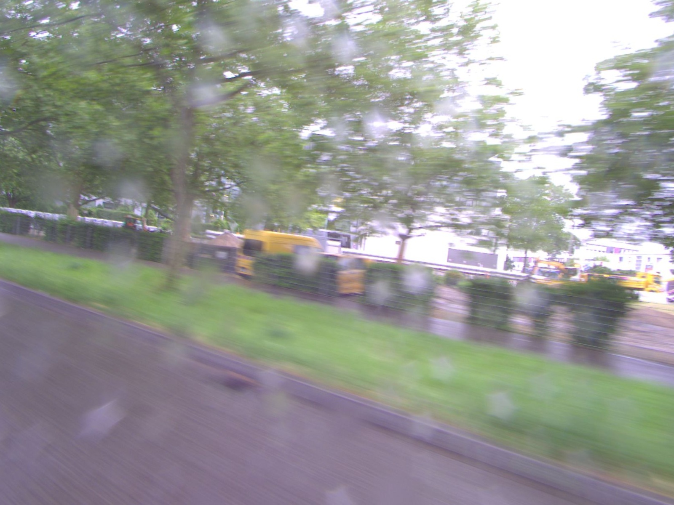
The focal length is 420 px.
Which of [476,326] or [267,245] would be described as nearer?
[476,326]

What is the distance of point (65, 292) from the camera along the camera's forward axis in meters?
8.21

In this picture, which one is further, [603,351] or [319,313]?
[603,351]

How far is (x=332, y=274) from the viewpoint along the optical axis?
16.2m

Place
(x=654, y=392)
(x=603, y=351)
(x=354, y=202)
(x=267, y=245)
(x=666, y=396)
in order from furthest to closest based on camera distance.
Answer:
(x=354, y=202), (x=267, y=245), (x=603, y=351), (x=666, y=396), (x=654, y=392)

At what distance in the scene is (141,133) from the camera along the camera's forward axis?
19809 millimetres

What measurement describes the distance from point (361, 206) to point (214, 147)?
26.3ft

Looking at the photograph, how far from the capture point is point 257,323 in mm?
7544

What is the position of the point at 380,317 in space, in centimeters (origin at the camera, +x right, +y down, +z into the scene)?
(125, 180, 1179)

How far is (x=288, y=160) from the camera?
54.5ft

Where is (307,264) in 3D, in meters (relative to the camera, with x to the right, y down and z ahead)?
(-1.14, 0.46, 16.37)

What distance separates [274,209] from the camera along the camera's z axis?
73.1 feet

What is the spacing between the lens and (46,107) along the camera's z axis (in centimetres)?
1695

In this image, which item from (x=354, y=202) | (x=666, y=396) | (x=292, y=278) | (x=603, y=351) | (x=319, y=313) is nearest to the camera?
(x=666, y=396)

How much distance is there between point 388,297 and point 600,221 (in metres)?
8.22

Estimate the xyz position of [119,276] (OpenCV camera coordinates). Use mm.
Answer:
(-6401, 684, 12586)

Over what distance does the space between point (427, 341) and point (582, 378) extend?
2771mm

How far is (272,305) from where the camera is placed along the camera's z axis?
373 inches

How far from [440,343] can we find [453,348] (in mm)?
511

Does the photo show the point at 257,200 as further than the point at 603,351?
Yes

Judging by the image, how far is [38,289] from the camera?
336 inches

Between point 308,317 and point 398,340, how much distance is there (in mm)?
2327

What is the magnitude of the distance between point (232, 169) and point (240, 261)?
163 inches
